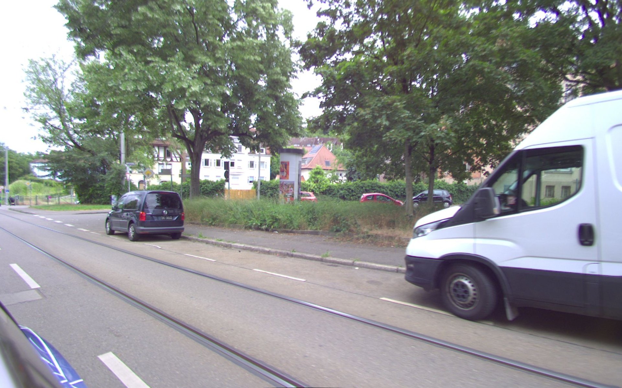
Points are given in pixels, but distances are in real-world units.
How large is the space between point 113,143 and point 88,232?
30578mm

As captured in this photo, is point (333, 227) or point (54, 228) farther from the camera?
point (54, 228)

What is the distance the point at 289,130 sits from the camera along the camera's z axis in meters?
18.1

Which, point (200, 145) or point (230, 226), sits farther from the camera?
point (200, 145)

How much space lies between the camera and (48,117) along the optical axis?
37.2m

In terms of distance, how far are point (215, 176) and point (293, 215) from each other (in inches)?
2094

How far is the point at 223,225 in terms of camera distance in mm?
14463

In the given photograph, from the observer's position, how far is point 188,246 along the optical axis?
10561 mm

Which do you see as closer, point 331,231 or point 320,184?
point 331,231

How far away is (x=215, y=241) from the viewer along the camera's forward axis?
1124 centimetres

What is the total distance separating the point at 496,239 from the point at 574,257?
701 mm

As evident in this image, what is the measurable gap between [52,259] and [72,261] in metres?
0.70

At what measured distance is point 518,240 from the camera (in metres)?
3.59

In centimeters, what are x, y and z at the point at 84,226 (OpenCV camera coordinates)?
(-1198, 178, 1744)

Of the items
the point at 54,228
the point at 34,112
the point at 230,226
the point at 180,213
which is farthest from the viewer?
the point at 34,112

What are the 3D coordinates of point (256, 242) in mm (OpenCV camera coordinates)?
(-1644, 1602, 10623)

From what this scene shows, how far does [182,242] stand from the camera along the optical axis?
11964 mm

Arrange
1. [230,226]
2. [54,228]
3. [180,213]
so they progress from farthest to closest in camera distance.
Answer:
[54,228]
[230,226]
[180,213]

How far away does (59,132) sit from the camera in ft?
110

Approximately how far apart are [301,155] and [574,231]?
17.5 m

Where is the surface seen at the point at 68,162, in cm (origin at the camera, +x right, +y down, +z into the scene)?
(-2441, -308, 3316)

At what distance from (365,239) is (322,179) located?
24131mm

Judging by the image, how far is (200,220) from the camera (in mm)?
16104
